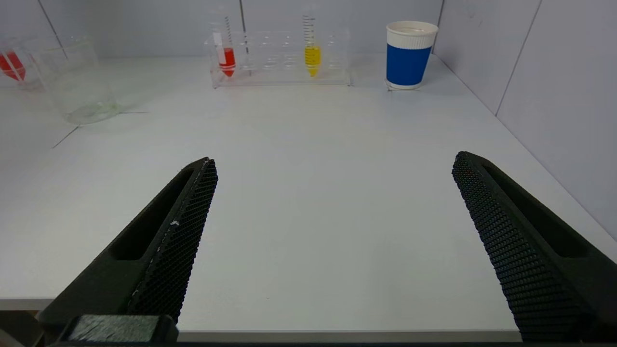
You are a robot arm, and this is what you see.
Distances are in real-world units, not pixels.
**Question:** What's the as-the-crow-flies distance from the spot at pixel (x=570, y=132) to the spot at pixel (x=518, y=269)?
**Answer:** 31.8 cm

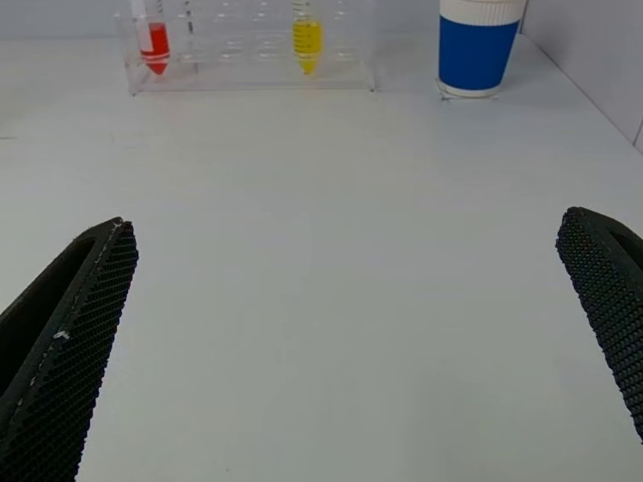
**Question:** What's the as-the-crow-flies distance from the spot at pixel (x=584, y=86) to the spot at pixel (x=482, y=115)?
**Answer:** 11.8 cm

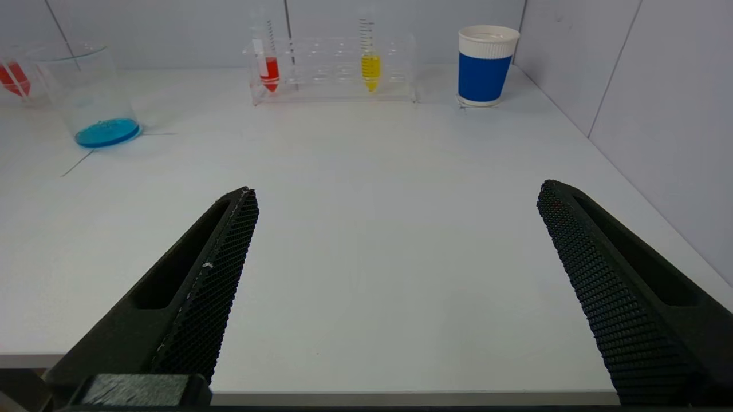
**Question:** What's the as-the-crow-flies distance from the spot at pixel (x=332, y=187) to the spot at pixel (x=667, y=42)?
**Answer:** 32.7 cm

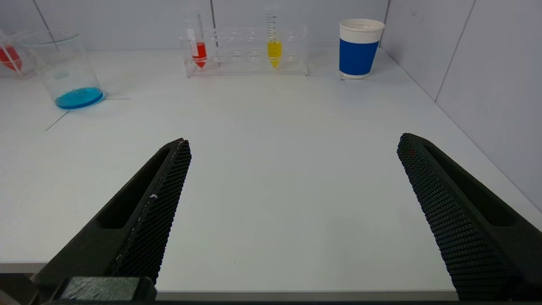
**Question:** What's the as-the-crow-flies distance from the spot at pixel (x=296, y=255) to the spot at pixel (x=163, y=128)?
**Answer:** 27.1 cm

